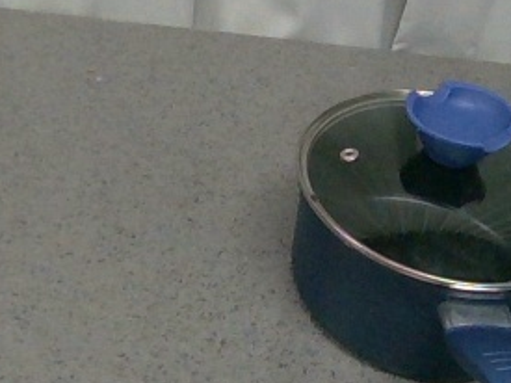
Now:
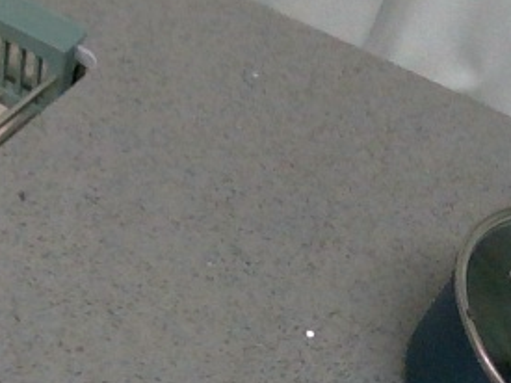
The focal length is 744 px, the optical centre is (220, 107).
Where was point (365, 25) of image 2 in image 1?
[187, 5]
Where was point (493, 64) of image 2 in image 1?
[306, 4]
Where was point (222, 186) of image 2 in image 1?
[92, 181]
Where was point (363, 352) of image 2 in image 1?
[254, 275]
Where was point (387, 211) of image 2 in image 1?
[247, 154]
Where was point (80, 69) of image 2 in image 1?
out of view
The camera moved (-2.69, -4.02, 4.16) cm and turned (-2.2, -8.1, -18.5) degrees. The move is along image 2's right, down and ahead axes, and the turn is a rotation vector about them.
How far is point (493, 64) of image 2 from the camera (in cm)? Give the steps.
Same point in image 1: (306, 4)
Lens distortion: small
With the camera's turn undone = (306, 4) rotated by (2.2, 8.1, 18.5) degrees = (448, 23)
Disparity in x = 448 - 493 = -45 px
Pixels from centre = 448 - 220 = 228 px
Depth = (focal length * move right - pixels from centre * move ahead) / disparity = (744 * (-2.69) - 228 * 4.16) / (-45) = (-2001.36 - 948.48) / (-45) = -2949.84 / (-45) = 65.6 cm
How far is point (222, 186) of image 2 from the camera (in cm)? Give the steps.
Same point in image 1: (92, 181)
Lens distortion: small
With the camera's turn undone = (92, 181) rotated by (2.2, 8.1, 18.5) degrees = (185, 125)
Disparity in y = 125 - 186 = -61 px
Pixels from centre = 125 - 107 = 18 px
Depth = (focal length * move down - pixels from centre * move ahead) / disparity = (744 * (-4.02) - 18 * 4.16) / (-61) = (-2990.88 - 74.88) / (-61) = -3065.76 / (-61) = 50.3 cm
